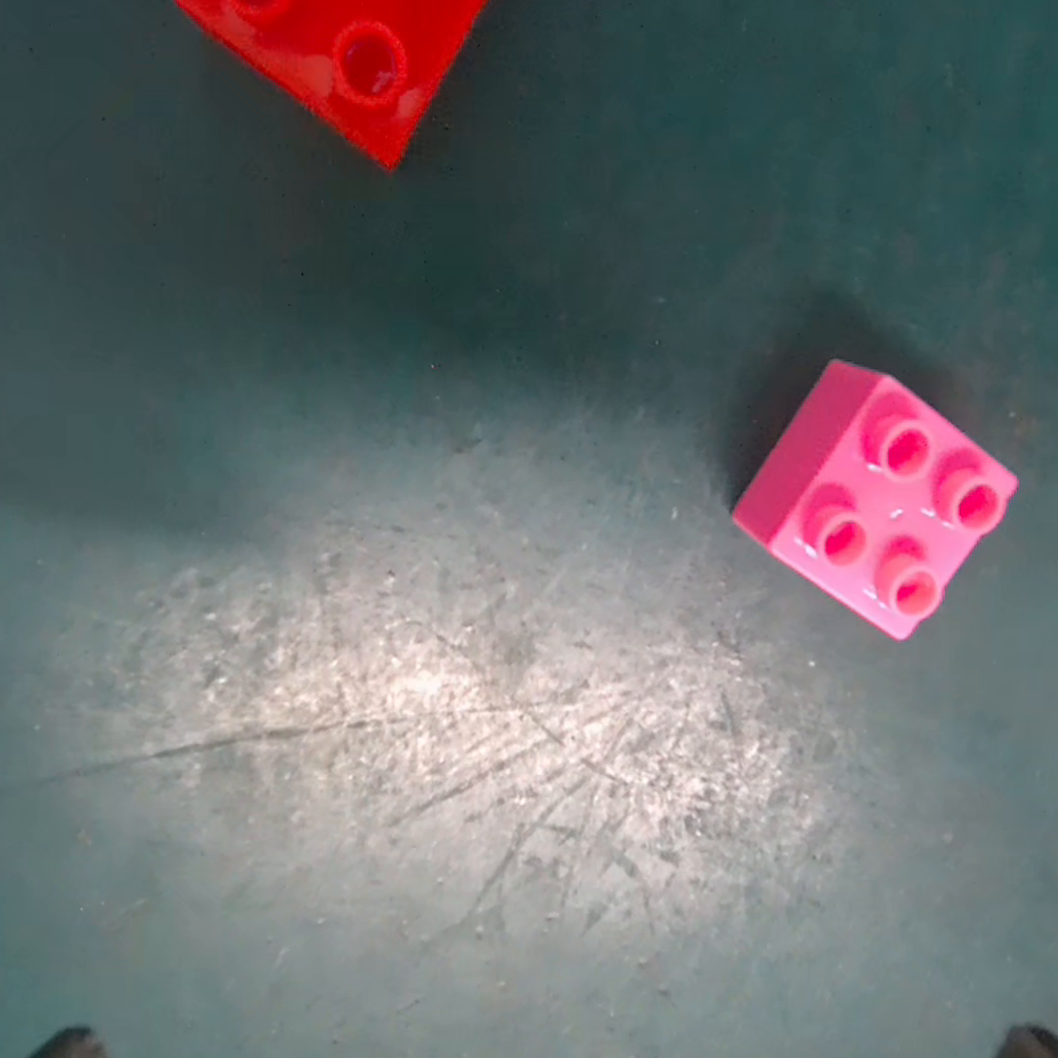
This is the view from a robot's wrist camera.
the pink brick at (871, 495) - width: 0.036 m.
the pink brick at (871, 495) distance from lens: 0.143 m.
